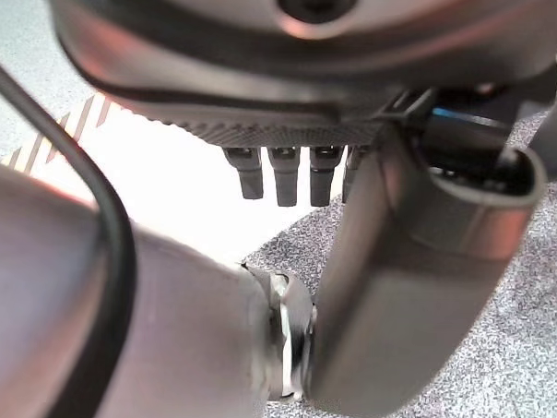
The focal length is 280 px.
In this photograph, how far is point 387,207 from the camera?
0.063 metres

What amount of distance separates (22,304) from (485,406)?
515mm

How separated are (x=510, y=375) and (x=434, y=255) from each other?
47.2 cm

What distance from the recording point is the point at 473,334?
1.252 feet

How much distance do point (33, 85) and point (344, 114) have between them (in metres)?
0.850

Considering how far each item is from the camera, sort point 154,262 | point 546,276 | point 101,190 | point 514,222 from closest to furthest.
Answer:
1. point 514,222
2. point 154,262
3. point 101,190
4. point 546,276

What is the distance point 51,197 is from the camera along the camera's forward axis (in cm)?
8.3

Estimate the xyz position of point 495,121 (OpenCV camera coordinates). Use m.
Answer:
(0.046, -0.019, 0.057)

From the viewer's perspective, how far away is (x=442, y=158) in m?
0.061

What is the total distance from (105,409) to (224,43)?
0.081m

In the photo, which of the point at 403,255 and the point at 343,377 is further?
the point at 343,377

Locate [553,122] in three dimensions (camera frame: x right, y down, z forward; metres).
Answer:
(0.386, -0.122, 0.372)

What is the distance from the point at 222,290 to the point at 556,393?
1.704 ft

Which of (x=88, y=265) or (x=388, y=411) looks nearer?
(x=88, y=265)

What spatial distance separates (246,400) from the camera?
11.1 cm

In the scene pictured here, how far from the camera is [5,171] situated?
6.5cm

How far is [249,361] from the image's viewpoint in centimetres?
11.3

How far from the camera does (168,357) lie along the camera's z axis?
7.8 centimetres

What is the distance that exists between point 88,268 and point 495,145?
3.69 inches

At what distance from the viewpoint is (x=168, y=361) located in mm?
78

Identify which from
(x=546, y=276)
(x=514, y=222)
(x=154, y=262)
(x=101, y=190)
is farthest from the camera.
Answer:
(x=546, y=276)

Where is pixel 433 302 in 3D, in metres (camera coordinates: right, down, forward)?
(0.038, 0.023, 0.066)

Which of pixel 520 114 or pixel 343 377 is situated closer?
pixel 520 114
